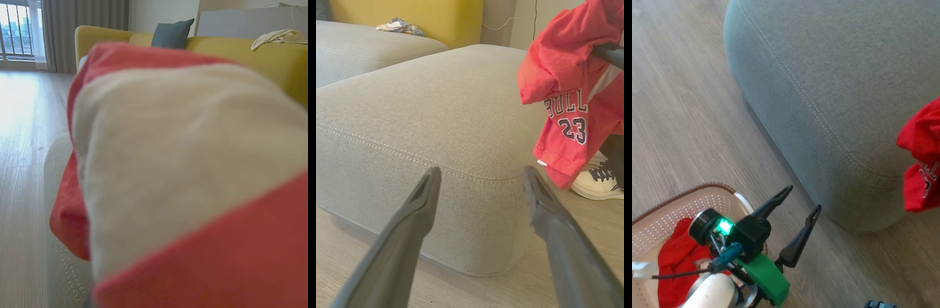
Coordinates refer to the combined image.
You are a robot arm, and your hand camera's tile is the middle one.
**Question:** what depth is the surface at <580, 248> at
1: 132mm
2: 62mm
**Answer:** 2

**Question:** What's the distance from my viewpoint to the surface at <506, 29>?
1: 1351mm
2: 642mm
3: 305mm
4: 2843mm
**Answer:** 1

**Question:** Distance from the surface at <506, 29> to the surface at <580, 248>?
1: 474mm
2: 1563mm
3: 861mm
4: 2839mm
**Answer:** 2

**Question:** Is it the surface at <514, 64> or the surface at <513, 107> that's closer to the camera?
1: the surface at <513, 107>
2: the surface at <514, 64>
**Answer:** 1

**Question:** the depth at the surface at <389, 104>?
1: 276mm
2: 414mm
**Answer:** 2

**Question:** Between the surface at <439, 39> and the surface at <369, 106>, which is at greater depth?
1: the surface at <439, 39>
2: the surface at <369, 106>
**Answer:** 1

